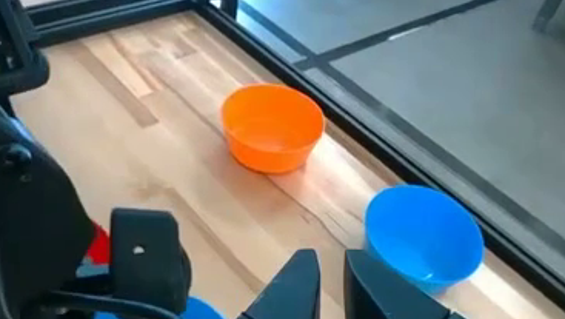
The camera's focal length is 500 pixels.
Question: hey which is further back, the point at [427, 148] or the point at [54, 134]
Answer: The point at [427, 148]

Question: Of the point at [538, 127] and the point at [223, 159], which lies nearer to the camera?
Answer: The point at [223, 159]

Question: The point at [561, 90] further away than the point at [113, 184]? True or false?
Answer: True

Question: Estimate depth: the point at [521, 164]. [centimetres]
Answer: Approx. 204 cm

